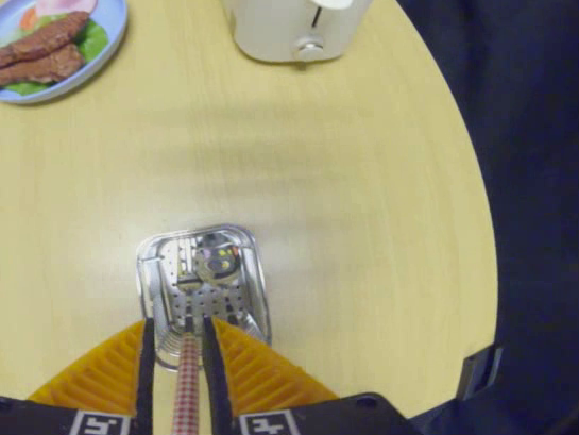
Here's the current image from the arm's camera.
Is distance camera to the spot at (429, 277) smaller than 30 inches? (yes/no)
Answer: Yes
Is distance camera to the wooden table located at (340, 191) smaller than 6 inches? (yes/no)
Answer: No
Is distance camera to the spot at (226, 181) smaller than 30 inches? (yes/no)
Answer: Yes
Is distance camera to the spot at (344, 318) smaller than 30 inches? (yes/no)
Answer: Yes
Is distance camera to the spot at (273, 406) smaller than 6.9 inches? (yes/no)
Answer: Yes
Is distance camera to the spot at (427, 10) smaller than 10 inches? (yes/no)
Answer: No
